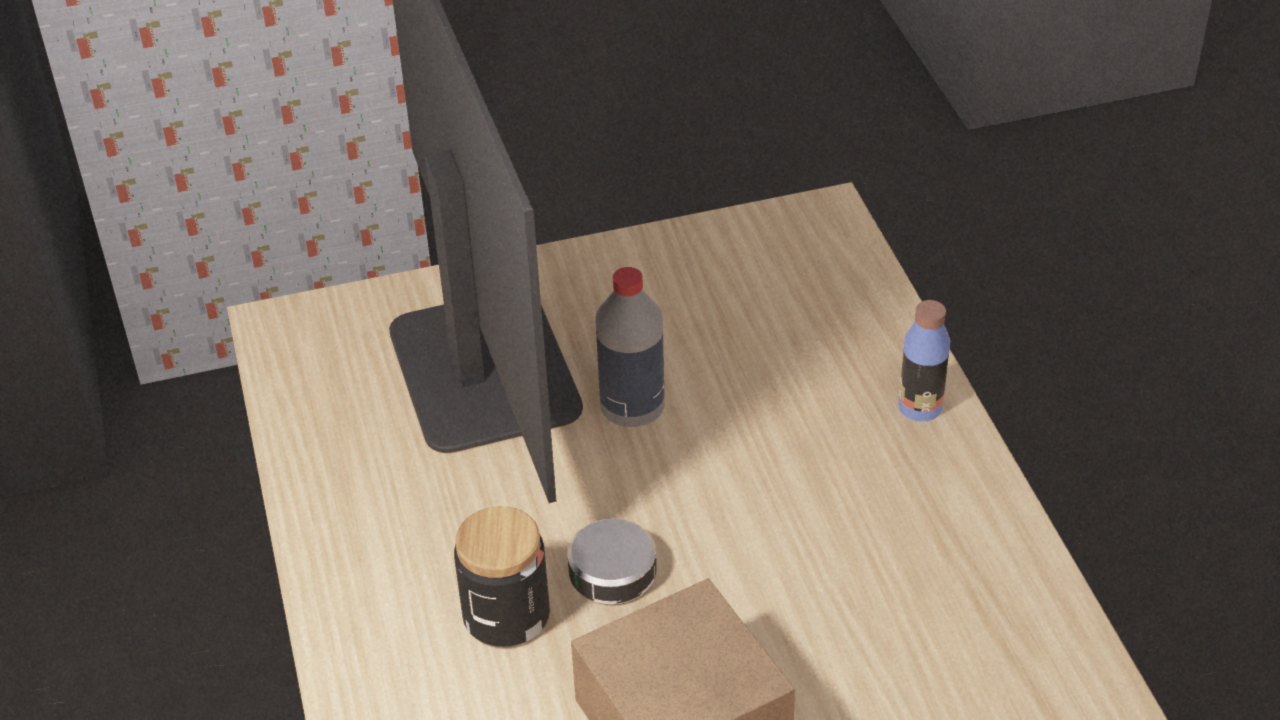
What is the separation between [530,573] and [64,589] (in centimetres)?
117.2

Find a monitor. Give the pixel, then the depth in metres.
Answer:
[475, 267], 1.934 metres

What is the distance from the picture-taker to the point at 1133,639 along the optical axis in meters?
2.577

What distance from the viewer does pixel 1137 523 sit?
272.4 centimetres

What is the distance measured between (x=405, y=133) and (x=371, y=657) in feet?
3.815

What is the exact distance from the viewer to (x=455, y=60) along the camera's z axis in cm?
174.6

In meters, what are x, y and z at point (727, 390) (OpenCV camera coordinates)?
(0.093, 0.032, 2.053)

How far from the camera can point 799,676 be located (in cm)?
177.9

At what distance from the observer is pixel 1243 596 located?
2.625m

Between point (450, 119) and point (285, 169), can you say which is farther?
point (285, 169)

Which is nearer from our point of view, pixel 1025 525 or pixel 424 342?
pixel 1025 525

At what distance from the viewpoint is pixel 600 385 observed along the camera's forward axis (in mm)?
2006

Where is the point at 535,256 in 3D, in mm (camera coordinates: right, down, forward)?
(-87, -86, 1613)

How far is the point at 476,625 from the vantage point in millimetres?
1796

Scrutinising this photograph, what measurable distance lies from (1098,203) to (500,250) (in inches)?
68.77

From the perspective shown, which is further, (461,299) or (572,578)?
(461,299)

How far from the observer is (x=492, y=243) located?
178.5 cm

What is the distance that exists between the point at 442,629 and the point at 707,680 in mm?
294
